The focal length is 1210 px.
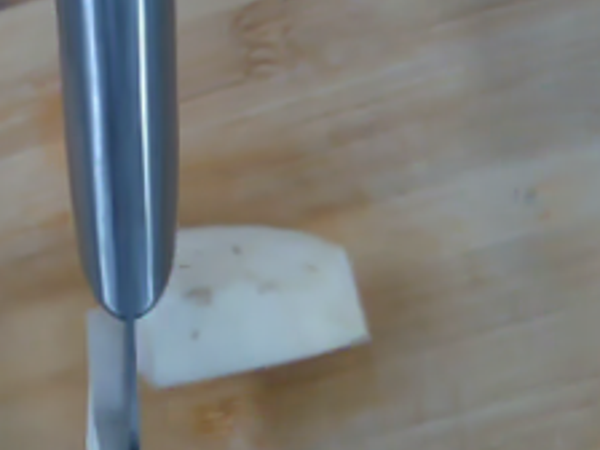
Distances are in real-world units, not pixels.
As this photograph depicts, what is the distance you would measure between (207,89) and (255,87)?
13 millimetres

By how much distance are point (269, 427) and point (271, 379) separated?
1.3 centimetres

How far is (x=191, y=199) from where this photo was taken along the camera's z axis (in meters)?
0.321

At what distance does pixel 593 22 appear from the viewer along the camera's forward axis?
323 millimetres

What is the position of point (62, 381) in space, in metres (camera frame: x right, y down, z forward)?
(-0.064, 0.043, 0.325)

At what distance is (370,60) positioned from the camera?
0.321 m

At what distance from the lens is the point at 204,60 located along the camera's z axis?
318 millimetres

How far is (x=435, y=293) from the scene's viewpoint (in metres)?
0.329

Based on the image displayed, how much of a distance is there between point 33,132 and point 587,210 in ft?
0.483

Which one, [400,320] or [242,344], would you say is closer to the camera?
[242,344]

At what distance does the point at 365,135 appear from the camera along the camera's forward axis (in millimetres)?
323

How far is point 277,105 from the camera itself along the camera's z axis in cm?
32.0

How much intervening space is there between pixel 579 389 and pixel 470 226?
0.171ft

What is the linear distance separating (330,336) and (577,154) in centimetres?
8.3

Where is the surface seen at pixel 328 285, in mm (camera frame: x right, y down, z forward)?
(7, 15, 308)

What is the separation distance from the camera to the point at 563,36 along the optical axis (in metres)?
0.323

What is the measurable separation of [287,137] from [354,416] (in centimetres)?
7.7

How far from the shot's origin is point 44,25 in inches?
12.35

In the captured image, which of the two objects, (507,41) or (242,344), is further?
(507,41)

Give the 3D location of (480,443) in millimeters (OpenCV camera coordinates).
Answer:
(47, 58, 335)
